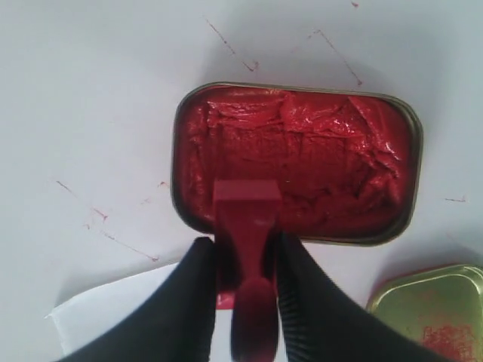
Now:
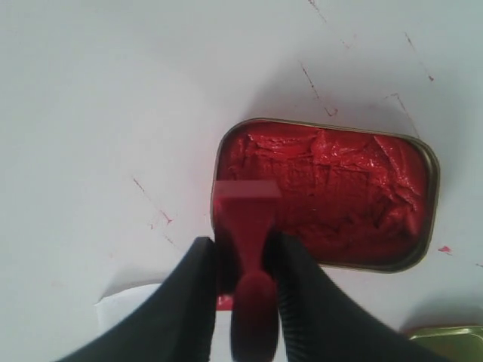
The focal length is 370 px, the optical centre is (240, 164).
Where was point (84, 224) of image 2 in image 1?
[18, 237]
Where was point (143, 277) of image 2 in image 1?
[92, 280]
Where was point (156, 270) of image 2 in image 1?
[103, 270]
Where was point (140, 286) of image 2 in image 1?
[91, 290]
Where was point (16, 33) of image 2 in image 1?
out of view
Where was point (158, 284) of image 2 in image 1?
[109, 284]
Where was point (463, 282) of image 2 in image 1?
[433, 221]
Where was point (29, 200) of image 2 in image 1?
out of view
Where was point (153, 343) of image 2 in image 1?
on the gripper
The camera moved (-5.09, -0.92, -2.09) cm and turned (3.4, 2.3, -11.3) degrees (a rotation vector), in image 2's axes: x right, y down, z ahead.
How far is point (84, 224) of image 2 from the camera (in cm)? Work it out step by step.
In image 1: (18, 237)
Lens distortion: small
Corrected for the turn = (18, 237) rotated by (-3.4, -2.3, 11.3) degrees = (-18, 214)
Disparity in x = -18 − 84 = -102 px
Pixels from centre = -18 − 240 = -258 px
Depth = (focal length × move right − pixels from centre × move ahead) / disparity = (370 × (-5.09) − (-258) × (-2.09)) / (-102) = (-1883.3 − 539.22) / (-102) = -2422.52 / (-102) = 23.8 cm
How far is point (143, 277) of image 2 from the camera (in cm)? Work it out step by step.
In image 1: (92, 280)
Lens distortion: small
Corrected for the turn = (92, 280) rotated by (-3.4, -2.3, 11.3) degrees = (49, 273)
Disparity in x = 49 − 143 = -94 px
Pixels from centre = 49 − 240 = -191 px
Depth = (focal length × move right − pixels from centre × move ahead) / disparity = (370 × (-5.09) − (-191) × (-2.09)) / (-94) = (-1883.3 − 399.19) / (-94) = -2282.49 / (-94) = 24.3 cm
